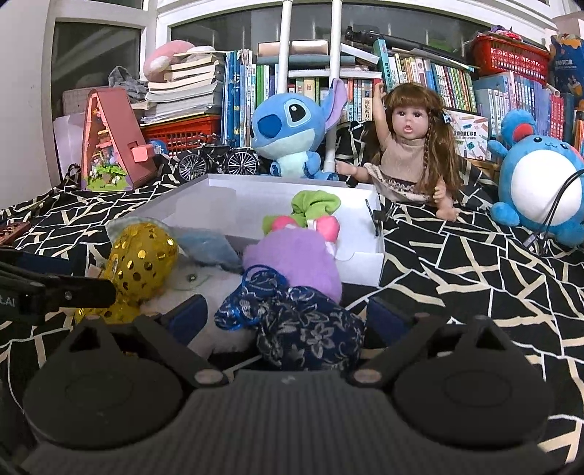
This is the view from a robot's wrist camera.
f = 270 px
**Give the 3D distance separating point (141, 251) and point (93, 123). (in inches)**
That's roughly 21.5in.

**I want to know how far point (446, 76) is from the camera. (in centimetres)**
It's roughly 47.8cm from the lens.

